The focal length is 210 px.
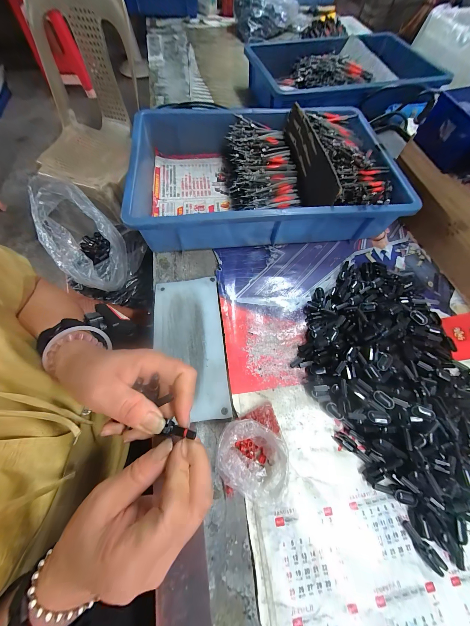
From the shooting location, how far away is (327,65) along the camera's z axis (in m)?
0.53

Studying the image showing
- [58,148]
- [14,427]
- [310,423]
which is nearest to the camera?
[14,427]

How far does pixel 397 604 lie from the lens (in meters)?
0.20

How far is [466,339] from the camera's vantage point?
316 mm

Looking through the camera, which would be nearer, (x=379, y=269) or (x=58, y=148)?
(x=379, y=269)

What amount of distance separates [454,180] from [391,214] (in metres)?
0.10

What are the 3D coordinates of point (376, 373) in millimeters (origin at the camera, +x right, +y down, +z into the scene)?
(169, 72, 256)

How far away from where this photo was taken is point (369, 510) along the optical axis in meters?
0.23

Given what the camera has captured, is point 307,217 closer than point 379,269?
Yes

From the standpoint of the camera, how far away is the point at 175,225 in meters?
0.29

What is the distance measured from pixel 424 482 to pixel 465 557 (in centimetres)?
8.3

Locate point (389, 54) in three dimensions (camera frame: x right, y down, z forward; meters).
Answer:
(0.436, -0.729, 0.602)

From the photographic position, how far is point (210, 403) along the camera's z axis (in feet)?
0.86

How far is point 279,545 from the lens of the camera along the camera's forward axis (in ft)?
0.70

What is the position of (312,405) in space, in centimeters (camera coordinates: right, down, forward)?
(9.9, 11.7, 27.1)

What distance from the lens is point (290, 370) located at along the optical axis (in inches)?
11.30

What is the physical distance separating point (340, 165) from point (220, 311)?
29.0 cm

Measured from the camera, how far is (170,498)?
0.441 feet

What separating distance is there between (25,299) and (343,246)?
47.8 cm

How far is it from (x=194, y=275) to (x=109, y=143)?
107.9cm

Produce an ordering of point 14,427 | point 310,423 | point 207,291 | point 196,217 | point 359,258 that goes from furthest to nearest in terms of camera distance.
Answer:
point 359,258
point 207,291
point 196,217
point 310,423
point 14,427

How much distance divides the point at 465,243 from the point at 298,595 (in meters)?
0.48

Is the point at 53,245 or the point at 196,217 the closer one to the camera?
the point at 196,217
